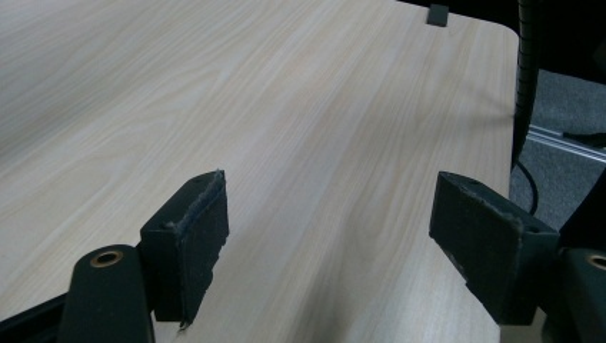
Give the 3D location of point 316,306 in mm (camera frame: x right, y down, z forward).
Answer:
(7, 66, 151)

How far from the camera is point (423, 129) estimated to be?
0.750 feet

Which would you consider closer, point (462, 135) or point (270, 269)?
point (270, 269)

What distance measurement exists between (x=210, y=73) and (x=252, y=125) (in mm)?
74

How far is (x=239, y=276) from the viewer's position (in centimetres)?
15.9

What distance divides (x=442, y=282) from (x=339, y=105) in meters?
0.143

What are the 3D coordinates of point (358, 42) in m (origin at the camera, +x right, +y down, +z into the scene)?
(0.053, -0.125, 0.299)

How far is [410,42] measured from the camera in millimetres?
302

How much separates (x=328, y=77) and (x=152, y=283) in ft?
0.743

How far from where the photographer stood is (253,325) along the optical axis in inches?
5.72

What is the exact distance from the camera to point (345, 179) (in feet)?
0.652

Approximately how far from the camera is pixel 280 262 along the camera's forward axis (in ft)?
0.538

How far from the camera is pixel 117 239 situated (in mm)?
169

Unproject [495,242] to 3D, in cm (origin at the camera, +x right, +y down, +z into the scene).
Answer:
(4.6, 1.7, 7.4)

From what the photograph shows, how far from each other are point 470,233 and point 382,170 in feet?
0.399

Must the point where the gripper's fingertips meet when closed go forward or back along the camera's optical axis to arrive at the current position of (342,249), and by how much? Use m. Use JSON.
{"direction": "forward", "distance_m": 0.056}

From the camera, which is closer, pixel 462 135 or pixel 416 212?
pixel 416 212

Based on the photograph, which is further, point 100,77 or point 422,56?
point 422,56

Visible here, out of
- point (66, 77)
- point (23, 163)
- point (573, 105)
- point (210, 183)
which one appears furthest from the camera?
point (573, 105)

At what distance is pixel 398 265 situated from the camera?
6.49 inches

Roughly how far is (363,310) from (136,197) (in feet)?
0.471

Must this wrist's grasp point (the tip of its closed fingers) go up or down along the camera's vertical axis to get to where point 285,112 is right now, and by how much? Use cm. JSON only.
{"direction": "up", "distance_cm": 5.2}

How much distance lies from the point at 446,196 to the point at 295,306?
9.4cm

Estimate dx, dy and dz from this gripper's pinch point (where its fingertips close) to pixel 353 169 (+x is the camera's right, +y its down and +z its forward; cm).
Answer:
(2.3, -0.9, 9.0)

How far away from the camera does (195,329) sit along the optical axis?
0.470ft

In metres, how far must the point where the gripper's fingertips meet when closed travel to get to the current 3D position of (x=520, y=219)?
0.059

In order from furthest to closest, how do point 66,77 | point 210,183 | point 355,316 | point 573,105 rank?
point 573,105 → point 66,77 → point 355,316 → point 210,183
